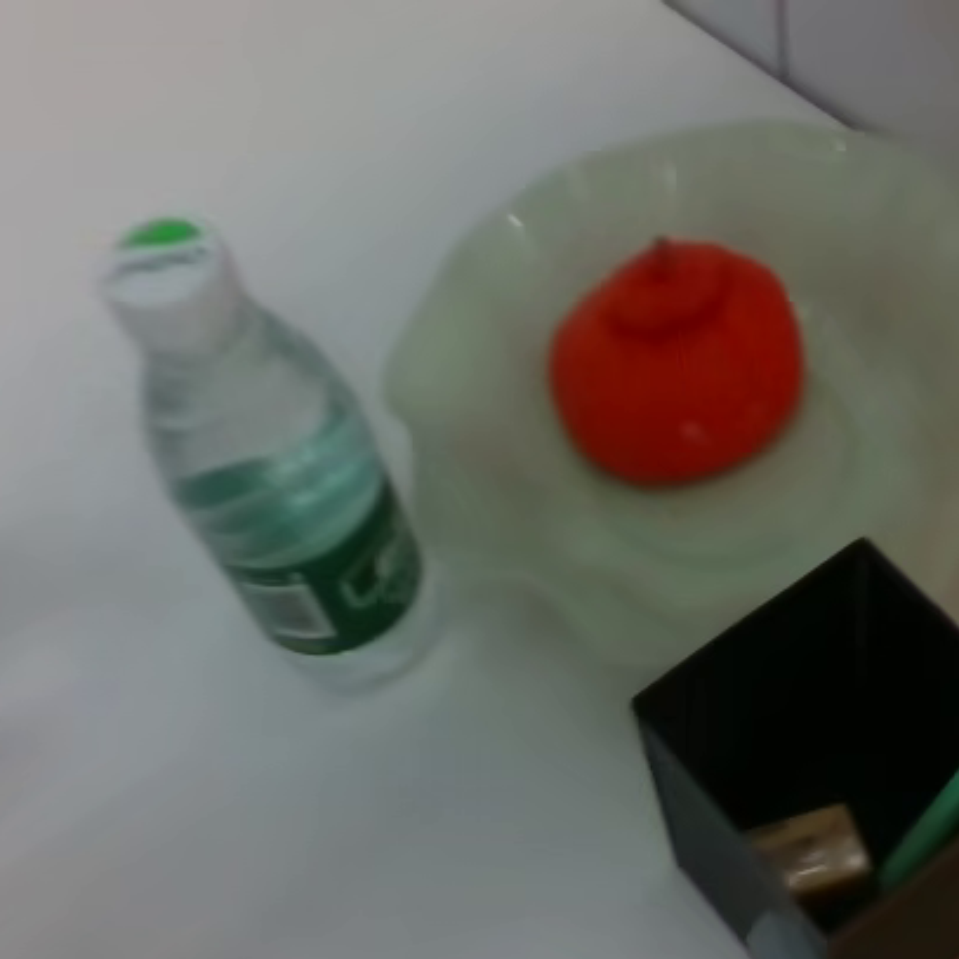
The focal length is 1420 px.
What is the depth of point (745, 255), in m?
0.524
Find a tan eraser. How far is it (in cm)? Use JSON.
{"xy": [811, 854], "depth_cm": 40.5}
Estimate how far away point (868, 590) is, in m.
0.356
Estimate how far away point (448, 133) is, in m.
0.628
